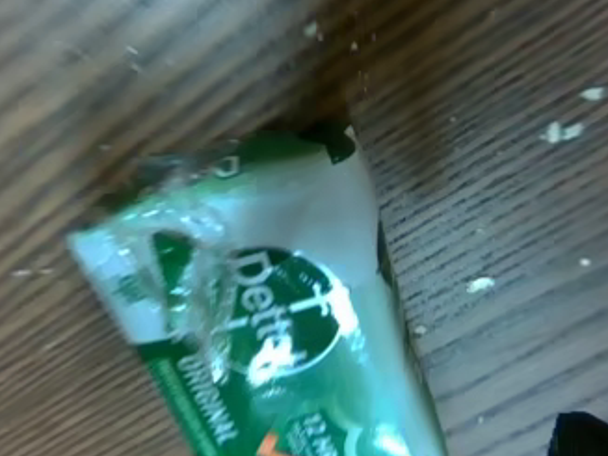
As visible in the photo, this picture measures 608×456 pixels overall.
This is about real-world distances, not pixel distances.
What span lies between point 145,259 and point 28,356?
2.65 inches

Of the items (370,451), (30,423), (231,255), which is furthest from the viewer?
(30,423)

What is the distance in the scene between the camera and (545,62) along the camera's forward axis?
12.1 cm

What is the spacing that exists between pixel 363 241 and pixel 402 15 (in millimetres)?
44

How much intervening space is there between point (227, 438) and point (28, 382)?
0.065m

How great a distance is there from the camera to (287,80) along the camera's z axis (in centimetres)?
12.1

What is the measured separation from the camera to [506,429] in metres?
0.164

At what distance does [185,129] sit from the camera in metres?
0.125

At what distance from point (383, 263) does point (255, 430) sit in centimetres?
4.4

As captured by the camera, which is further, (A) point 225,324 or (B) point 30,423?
(B) point 30,423

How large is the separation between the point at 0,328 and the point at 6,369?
1.3 centimetres

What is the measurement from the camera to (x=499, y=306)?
0.480ft

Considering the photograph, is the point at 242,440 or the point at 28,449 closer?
the point at 242,440

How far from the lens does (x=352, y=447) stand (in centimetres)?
12.9

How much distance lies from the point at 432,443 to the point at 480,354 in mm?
29

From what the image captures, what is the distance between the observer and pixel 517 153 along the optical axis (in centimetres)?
12.9

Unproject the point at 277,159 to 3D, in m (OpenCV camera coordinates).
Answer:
(-0.005, -0.012, 0.105)

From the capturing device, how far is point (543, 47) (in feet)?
0.392

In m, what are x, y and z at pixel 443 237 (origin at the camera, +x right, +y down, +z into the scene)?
(0.031, 0.002, 0.138)

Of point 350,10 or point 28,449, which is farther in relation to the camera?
point 28,449

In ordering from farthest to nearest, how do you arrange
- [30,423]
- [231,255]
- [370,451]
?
1. [30,423]
2. [370,451]
3. [231,255]

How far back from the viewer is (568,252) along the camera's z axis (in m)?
0.140

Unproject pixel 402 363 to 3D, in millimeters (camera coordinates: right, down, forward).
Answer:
(19, 27, 123)
